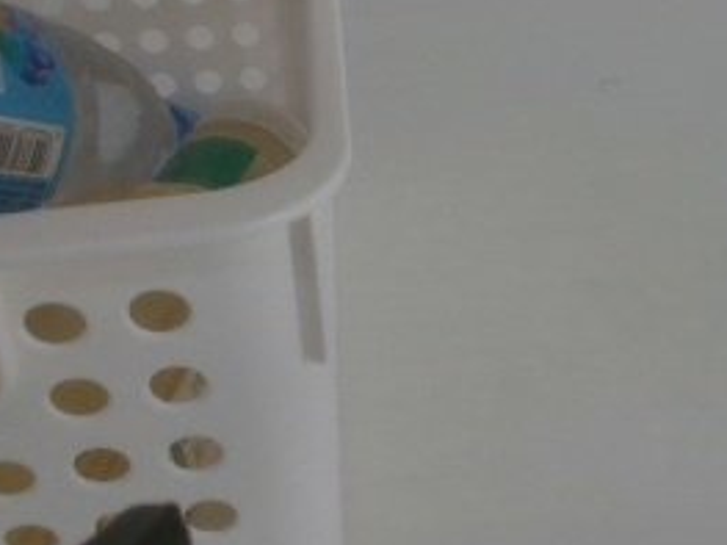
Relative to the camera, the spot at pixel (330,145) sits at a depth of 19.6 cm.
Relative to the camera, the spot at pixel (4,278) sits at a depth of 18.4 cm.
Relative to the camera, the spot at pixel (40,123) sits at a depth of 32.4 cm.
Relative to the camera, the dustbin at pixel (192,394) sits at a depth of 20.8 cm.
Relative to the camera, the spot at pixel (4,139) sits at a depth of 31.4 cm.
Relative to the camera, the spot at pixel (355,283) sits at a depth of 40.9 cm.
